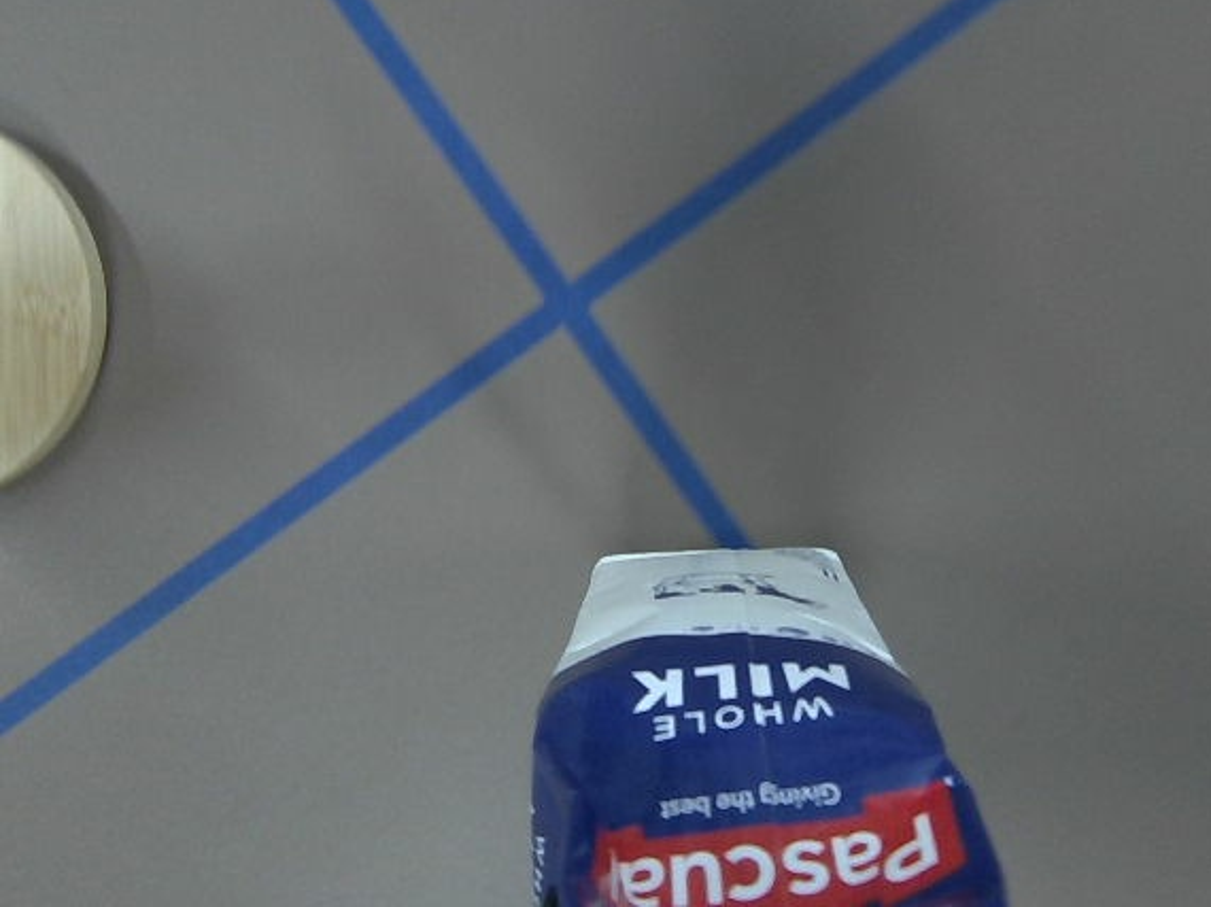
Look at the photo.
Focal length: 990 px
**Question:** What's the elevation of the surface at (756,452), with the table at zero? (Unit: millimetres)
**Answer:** 0 millimeters.

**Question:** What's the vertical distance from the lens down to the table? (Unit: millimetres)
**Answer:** 339 millimeters.

